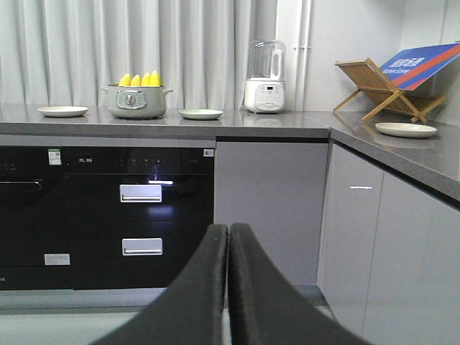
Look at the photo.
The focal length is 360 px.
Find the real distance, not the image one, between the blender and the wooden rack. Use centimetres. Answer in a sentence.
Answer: The wooden rack lies at a distance from the blender of about 56 cm.
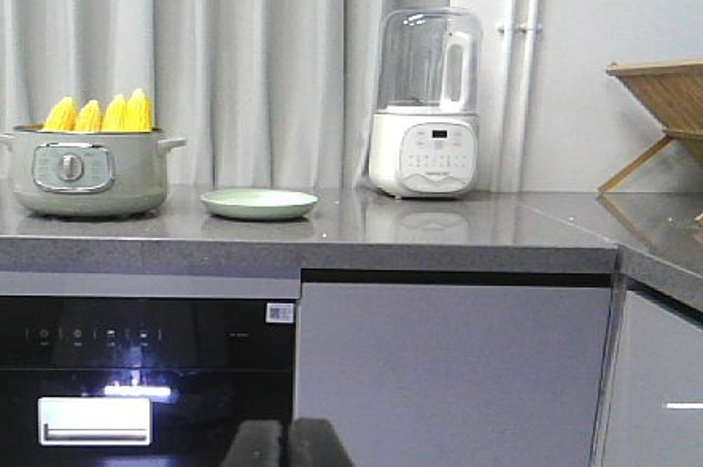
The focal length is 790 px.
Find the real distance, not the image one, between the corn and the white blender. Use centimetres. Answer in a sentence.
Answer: The white blender lies at a distance from the corn of about 67 cm.
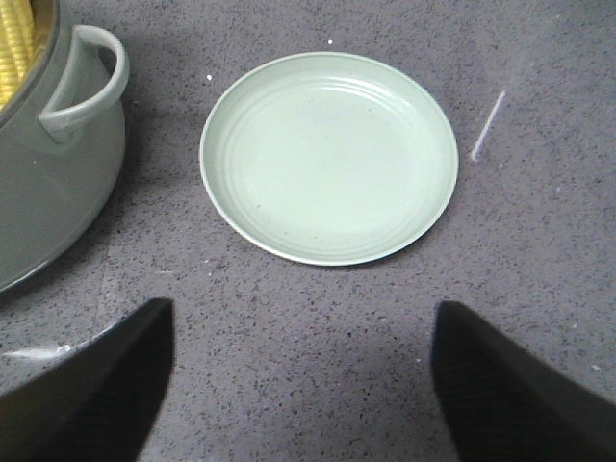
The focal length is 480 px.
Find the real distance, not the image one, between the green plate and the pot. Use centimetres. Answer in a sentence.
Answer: The pot lies at a distance from the green plate of about 20 cm.
